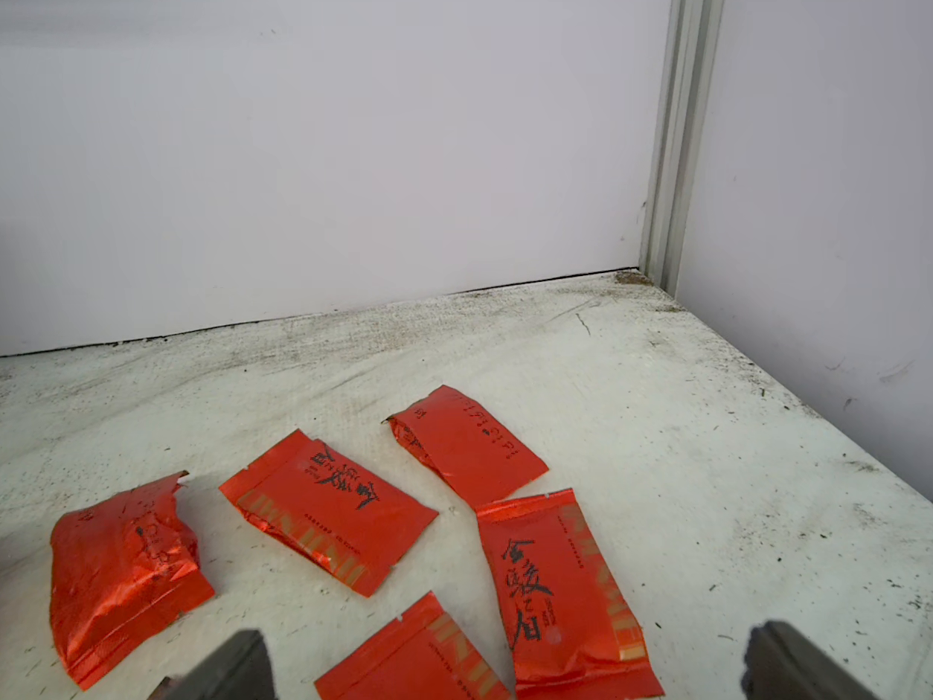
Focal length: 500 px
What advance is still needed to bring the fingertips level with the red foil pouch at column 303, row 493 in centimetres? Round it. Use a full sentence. Along where the gripper points, the separation between its tips and the red foil pouch at column 303, row 493 is 15cm.
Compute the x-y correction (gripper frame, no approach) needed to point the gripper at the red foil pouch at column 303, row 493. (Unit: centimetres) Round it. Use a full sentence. To line the gripper up with the red foil pouch at column 303, row 493 in its own frame, it should move 11cm to the left and 9cm down.
